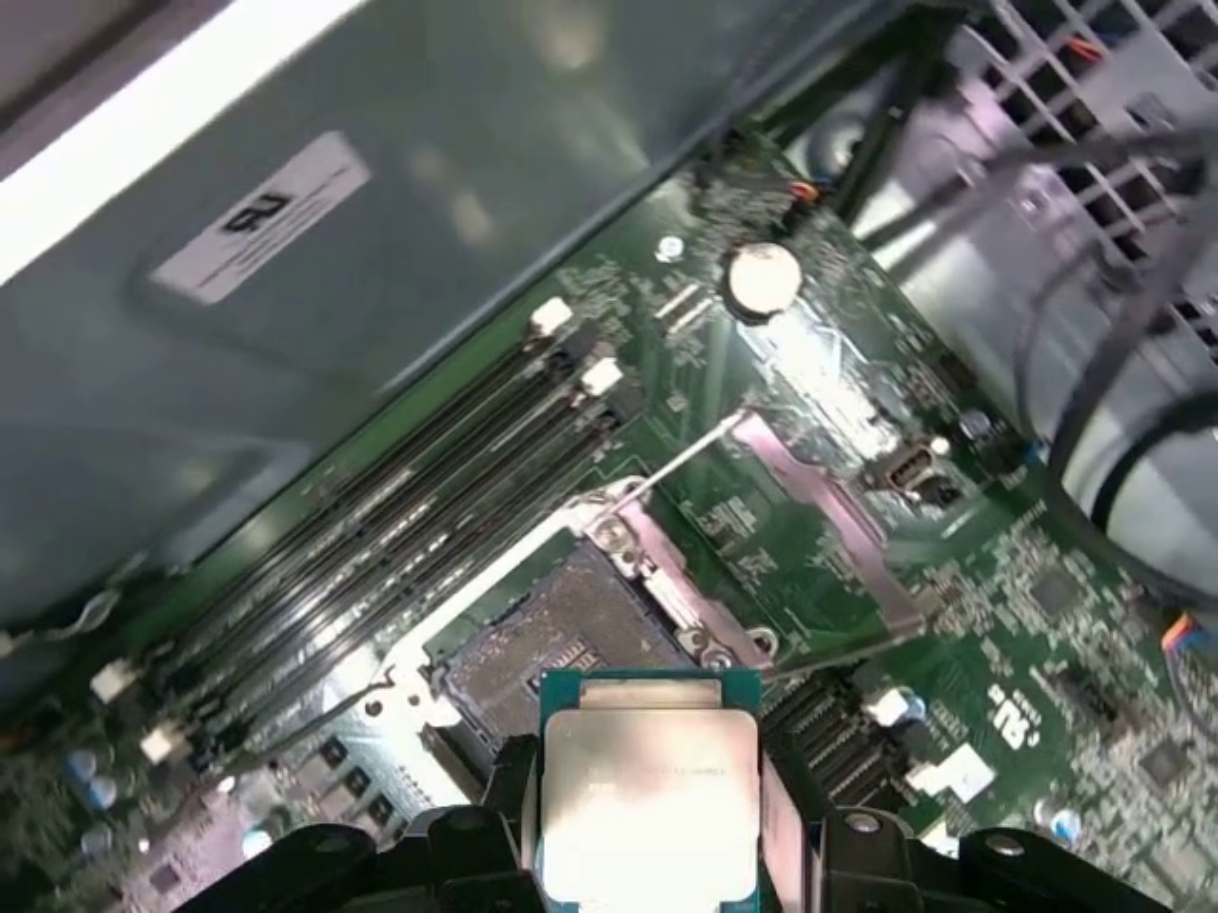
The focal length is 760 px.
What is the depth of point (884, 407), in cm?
21.6
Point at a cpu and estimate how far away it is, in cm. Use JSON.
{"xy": [648, 794], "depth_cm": 14.9}
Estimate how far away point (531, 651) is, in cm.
20.9
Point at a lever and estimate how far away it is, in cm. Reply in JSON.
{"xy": [670, 463], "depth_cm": 21.4}
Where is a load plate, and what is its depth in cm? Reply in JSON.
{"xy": [823, 510], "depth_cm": 21.5}
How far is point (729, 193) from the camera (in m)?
0.22
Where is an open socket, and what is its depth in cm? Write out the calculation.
Position in the image: (571, 641)
Opposite edges: (478, 733), (639, 599)
Size in the image = √((639 - 478)² + (733 - 599)²) = 209 px
Actual size ≈ 5.8 cm
Distance from the camera = focal length × actual size / size in the image = 760 × 5.8 / 209 = 21.1 cm
